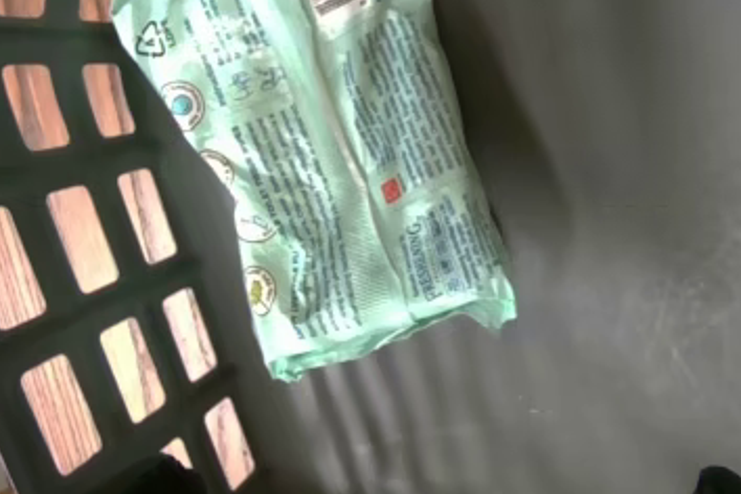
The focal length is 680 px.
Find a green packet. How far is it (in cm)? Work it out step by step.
Pixel: (279, 40)
Edges: (224, 182), (452, 86)
Apparent size = sqrt((452 - 224)^2 + (182 - 86)^2) = 247 px
Real size ≈ 6.1 cm
Distance from the camera = focal length * real size / apparent size = 680 * 6.1 / 247 = 16.8 cm
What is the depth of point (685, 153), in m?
0.17
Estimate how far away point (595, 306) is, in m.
0.19
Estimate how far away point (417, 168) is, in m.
0.17
